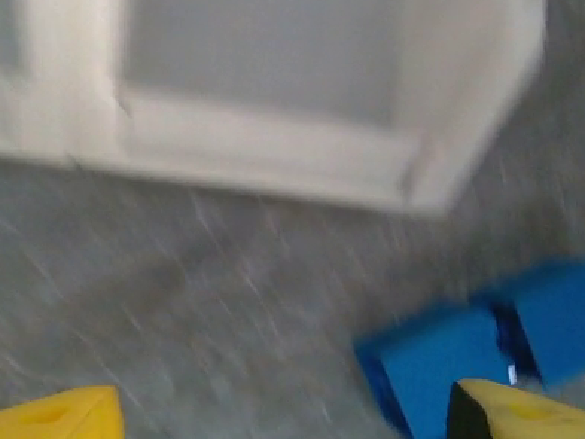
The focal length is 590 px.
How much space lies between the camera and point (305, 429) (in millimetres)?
214

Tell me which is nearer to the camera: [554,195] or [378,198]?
[378,198]

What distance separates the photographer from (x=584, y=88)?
0.245 metres

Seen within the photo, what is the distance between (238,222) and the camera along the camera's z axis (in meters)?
0.212

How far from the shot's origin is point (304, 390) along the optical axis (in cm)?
21.4

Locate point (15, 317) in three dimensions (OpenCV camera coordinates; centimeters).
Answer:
(-9.4, 3.3, 19.5)

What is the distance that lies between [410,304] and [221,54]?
0.117m

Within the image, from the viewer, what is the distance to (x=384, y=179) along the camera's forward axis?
0.612 ft

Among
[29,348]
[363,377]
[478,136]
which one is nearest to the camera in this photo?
[478,136]

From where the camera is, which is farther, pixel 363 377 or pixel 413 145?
pixel 363 377

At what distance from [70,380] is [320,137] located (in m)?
0.117

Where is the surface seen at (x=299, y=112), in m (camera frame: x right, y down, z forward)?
(0.003, -0.040, 0.217)

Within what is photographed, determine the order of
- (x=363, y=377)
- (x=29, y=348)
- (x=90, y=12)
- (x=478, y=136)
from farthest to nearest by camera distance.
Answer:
1. (x=363, y=377)
2. (x=29, y=348)
3. (x=478, y=136)
4. (x=90, y=12)

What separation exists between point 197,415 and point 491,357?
4.02 inches

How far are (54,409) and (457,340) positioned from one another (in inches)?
5.60

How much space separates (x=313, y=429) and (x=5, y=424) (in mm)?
153

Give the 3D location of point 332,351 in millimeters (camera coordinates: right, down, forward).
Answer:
(15, 48, 217)

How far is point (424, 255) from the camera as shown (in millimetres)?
226

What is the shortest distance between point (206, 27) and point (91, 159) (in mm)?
71

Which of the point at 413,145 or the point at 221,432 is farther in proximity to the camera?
the point at 221,432

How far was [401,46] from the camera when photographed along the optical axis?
224 millimetres

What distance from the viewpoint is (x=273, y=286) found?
0.214 metres

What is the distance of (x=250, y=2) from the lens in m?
0.215
